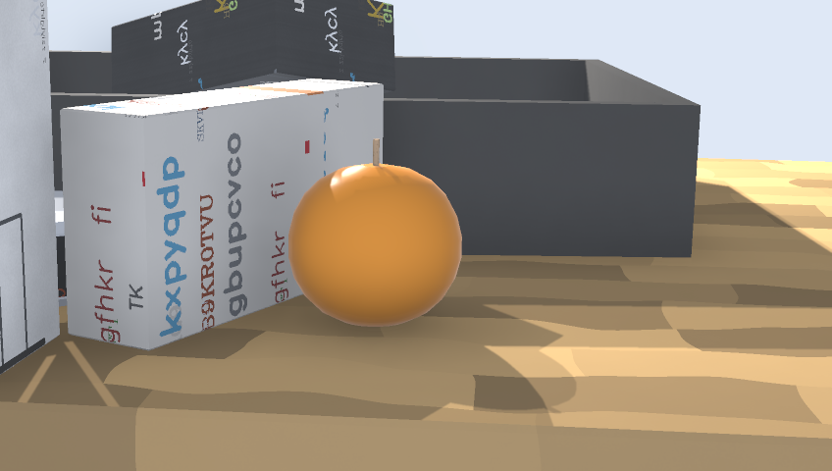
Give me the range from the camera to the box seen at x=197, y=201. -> 48.9 centimetres
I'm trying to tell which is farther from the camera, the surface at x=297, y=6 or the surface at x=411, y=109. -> the surface at x=297, y=6
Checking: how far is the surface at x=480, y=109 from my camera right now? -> 62.8 centimetres
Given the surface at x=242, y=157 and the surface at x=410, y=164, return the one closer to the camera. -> the surface at x=242, y=157
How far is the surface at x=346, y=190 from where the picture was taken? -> 48.9 centimetres
